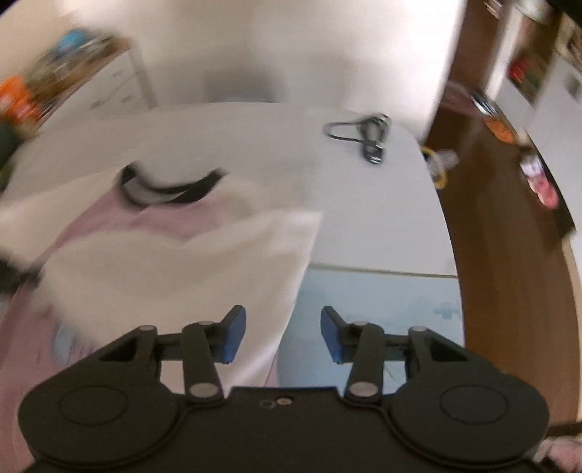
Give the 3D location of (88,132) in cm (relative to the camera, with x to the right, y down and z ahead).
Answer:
(-43.5, -30.0, 46.3)

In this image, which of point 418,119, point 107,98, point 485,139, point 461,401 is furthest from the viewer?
point 485,139

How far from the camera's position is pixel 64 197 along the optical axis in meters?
0.369

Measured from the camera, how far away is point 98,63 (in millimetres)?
660

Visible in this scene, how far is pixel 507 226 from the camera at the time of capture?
3.576 feet

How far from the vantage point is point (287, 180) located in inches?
13.55

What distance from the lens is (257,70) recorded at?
88.0 centimetres

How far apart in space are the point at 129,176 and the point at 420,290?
403 millimetres

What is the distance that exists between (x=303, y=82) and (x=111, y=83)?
2.477ft

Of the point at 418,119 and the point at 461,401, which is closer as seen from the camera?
the point at 461,401

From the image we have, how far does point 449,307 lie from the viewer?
0.258 meters

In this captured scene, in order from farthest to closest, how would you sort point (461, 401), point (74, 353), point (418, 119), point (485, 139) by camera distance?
point (485, 139), point (418, 119), point (74, 353), point (461, 401)

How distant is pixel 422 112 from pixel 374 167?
0.927 m

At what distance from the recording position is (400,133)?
387mm

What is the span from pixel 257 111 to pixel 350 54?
26.94 inches

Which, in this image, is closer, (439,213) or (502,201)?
(439,213)

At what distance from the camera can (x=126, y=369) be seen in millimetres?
62

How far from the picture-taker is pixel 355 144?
14.73 inches

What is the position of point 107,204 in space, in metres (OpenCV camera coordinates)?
(-0.256, -0.088, 0.347)

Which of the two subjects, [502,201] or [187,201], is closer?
[187,201]

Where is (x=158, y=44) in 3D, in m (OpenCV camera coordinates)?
(-0.480, -0.869, 0.754)

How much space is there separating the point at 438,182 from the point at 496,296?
575 mm

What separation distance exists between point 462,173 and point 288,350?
1.564 metres
